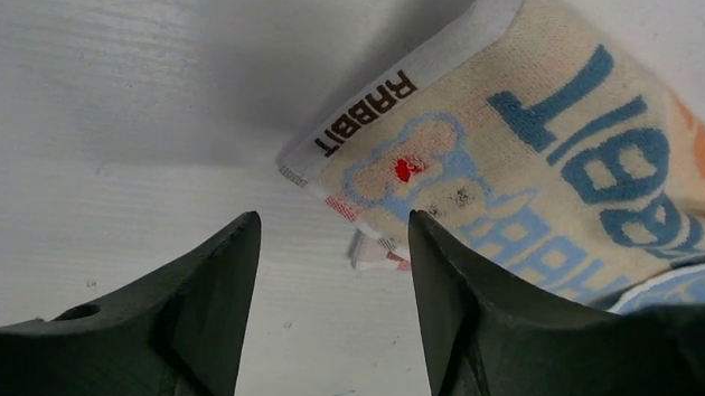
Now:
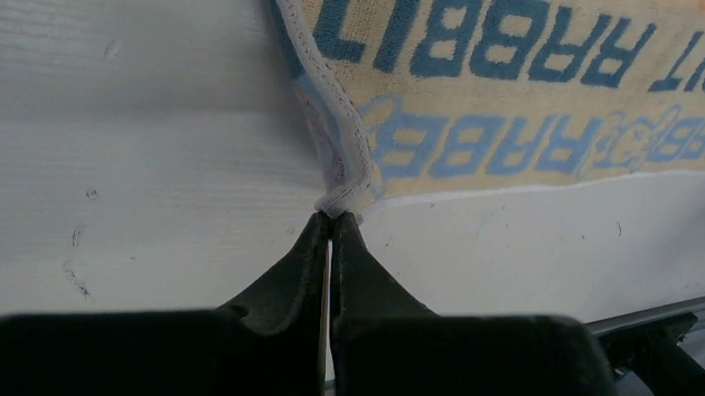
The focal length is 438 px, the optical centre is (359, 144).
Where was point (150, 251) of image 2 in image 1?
hidden
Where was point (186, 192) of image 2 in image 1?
hidden
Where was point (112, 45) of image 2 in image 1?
[102, 166]
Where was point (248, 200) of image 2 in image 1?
hidden
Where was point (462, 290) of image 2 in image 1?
hidden
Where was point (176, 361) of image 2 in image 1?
on the gripper
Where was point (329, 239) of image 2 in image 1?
on the gripper
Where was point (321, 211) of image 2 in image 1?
on the gripper
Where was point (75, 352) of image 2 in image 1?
on the gripper
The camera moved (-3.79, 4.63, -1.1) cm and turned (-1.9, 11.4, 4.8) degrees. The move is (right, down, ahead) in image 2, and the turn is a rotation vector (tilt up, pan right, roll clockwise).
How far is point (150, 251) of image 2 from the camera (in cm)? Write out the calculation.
Same point in image 1: hidden, so can't triangulate
Estimated depth ~ 19.9 cm
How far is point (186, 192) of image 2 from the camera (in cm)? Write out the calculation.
Same point in image 1: hidden, so can't triangulate
Estimated depth ~ 19.0 cm
